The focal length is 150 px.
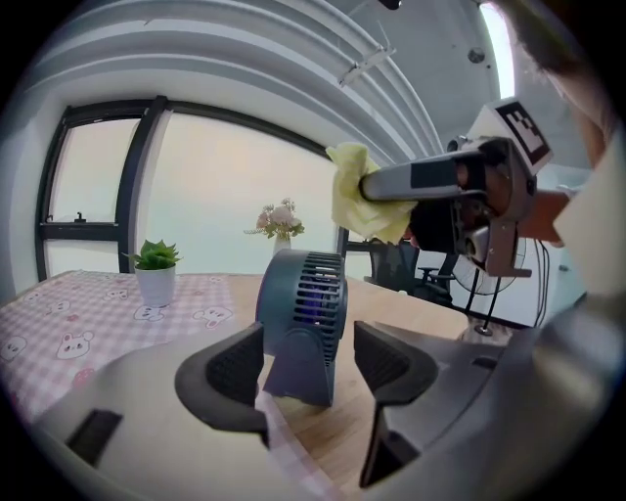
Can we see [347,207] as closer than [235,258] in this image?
Yes

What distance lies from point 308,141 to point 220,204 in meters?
0.908

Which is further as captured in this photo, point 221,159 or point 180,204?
point 221,159

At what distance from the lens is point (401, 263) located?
1320 mm

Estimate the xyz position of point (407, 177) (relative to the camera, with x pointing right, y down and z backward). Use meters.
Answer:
(0.073, -0.056, -0.095)

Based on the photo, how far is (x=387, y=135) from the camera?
1.163 meters

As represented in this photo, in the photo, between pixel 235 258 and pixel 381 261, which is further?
pixel 381 261

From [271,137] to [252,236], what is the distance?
815 millimetres

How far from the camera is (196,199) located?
781 millimetres

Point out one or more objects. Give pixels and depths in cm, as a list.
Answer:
- cloth (345, 206): 13.4 cm
- fan (302, 304): 12.3 cm

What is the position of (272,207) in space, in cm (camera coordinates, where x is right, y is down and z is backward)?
(-15.0, -15.7, -53.0)

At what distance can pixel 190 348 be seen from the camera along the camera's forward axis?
0.172m

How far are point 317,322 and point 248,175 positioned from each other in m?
1.128

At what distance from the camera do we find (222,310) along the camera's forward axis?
12.39 inches

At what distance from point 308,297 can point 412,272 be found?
1539mm

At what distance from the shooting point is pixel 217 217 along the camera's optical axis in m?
0.875

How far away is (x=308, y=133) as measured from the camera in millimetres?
1040

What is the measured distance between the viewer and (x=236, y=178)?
90.7cm
